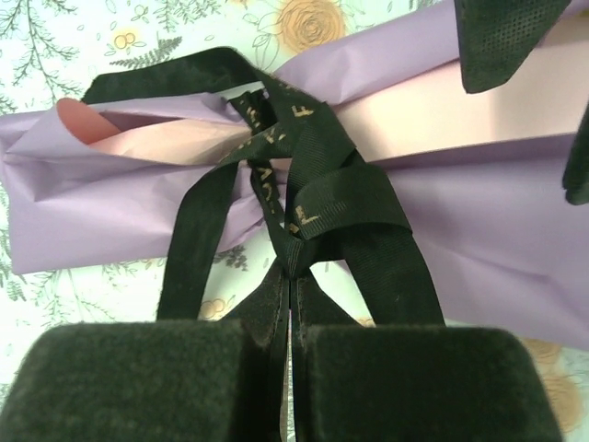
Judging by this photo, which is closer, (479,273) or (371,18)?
(479,273)

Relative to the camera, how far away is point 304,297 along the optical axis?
0.10 meters

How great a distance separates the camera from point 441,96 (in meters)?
0.18

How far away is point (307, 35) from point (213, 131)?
0.11m

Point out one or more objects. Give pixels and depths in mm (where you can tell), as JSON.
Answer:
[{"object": "paper", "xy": [479, 212]}, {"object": "ribbon", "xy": [322, 184], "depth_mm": 127}]

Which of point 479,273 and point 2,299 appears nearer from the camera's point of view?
point 479,273

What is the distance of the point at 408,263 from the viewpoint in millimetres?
128

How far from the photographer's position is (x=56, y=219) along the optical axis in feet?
0.61

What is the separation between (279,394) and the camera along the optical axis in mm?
56

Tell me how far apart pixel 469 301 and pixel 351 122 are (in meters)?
0.12

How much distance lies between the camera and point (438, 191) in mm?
187

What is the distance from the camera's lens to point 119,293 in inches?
9.02

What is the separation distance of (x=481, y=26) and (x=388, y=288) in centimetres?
8.7

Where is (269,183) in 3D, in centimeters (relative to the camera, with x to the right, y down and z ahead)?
(-1.3, -1.7, 16.9)

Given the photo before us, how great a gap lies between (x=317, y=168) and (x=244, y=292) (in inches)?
4.54

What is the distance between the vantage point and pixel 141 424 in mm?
29

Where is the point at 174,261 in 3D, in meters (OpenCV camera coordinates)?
(-0.065, 0.022, 0.192)

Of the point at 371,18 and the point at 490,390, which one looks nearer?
the point at 490,390
